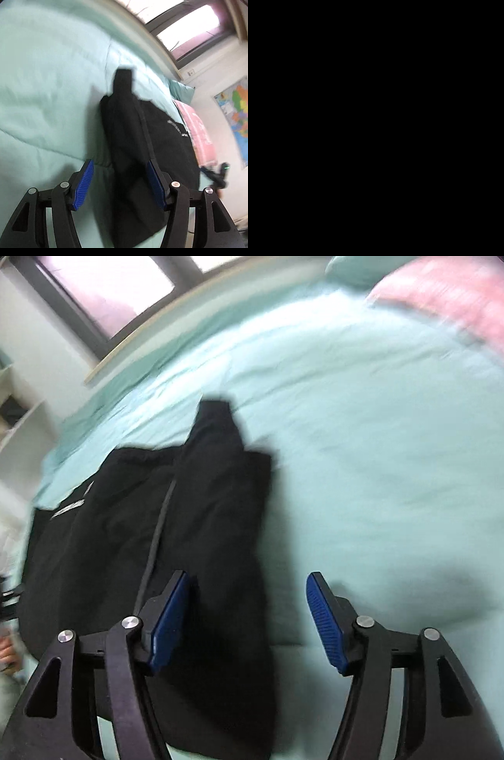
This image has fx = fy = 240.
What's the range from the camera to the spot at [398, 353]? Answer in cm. about 27.2 centimetres
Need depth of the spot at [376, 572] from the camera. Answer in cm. about 14.3 centimetres
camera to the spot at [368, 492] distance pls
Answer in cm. about 18.1 centimetres
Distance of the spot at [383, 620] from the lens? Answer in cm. about 12.4 centimetres
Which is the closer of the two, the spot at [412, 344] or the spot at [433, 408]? the spot at [433, 408]
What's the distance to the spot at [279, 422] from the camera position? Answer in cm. about 26.9 centimetres
